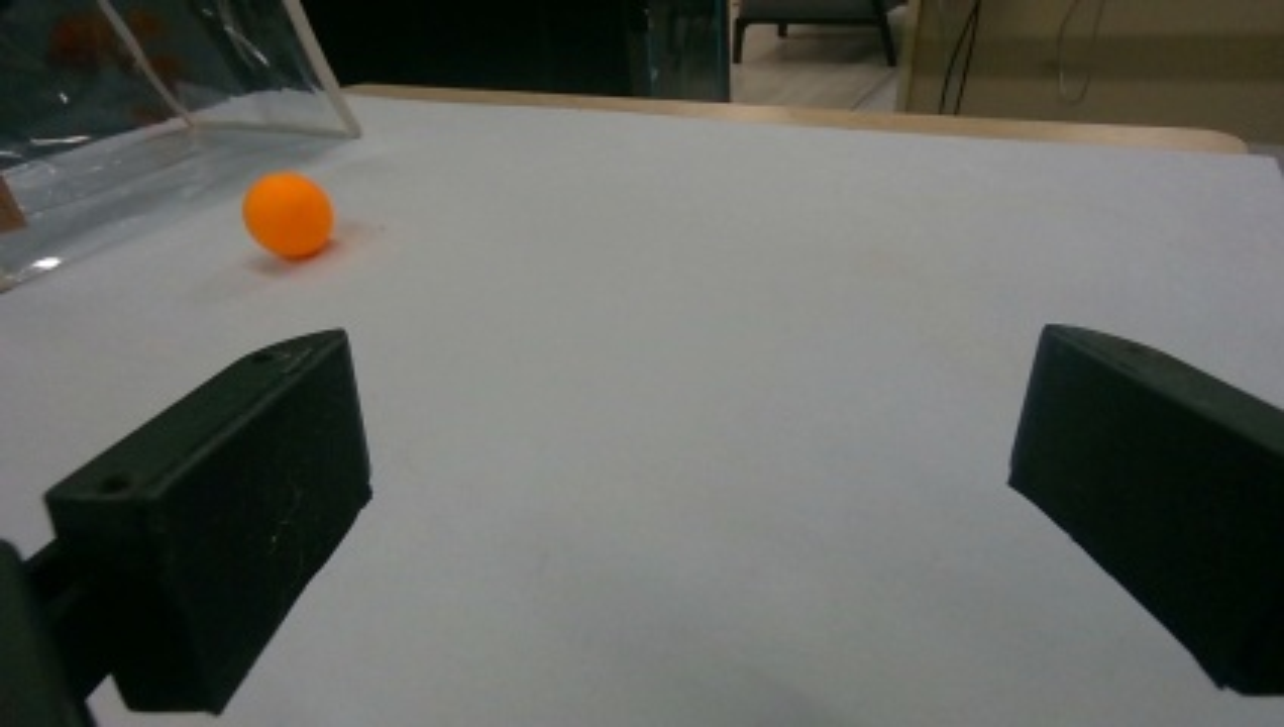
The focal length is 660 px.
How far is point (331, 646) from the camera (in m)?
0.155
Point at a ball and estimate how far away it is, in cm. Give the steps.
Position in the image: (286, 216)
Edges: (289, 174), (289, 258)
Size in pixels = 258 − 174 = 84 px
Physical size ≈ 4.1 cm
Depth = focal length × physical size / size in pixels = 660 × 4.1 / 84 = 32.2 cm
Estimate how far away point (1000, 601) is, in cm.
14.4
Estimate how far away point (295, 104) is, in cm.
48.5
